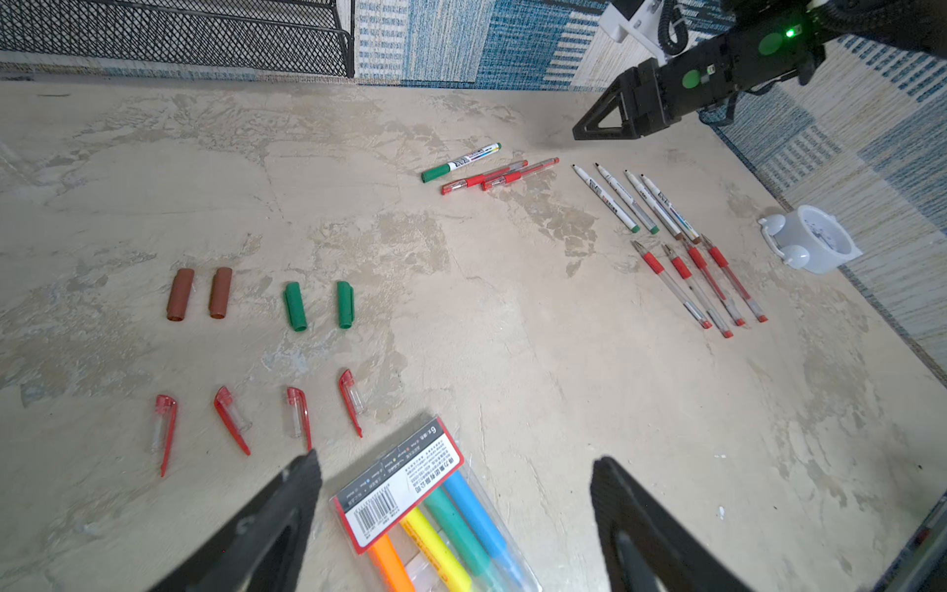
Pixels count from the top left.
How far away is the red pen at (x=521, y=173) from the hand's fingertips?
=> 16.8in
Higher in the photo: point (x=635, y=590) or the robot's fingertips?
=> the robot's fingertips
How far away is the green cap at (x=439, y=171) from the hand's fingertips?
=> 14.8in
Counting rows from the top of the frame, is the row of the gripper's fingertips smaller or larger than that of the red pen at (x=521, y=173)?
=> larger
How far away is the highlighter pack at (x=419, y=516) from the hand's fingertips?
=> 7.1in
